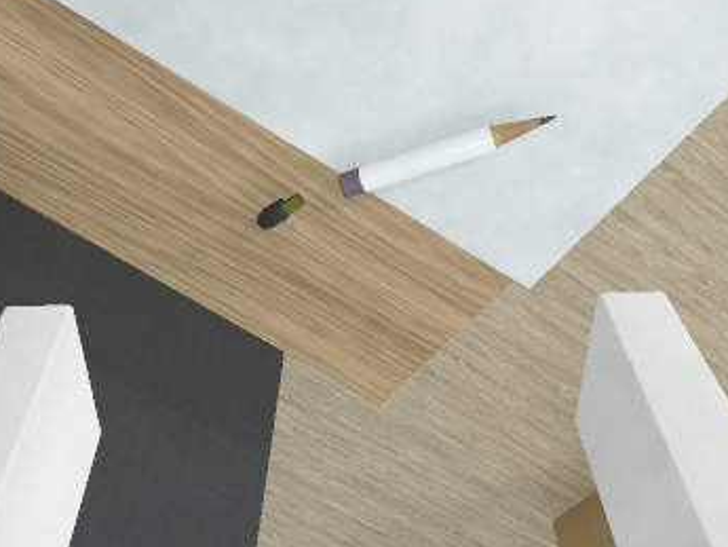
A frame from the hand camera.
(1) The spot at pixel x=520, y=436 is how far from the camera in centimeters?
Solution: 185.5
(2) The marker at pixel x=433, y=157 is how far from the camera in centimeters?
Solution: 51.5
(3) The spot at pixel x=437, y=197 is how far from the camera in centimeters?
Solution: 54.9
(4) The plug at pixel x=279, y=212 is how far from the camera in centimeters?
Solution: 54.3
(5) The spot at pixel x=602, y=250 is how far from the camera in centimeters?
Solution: 157.3
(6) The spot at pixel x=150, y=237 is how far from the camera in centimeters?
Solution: 57.2
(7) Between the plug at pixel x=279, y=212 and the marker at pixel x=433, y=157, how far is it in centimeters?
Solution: 10.2
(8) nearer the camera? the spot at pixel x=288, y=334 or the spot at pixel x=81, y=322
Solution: spot at pixel x=288, y=334
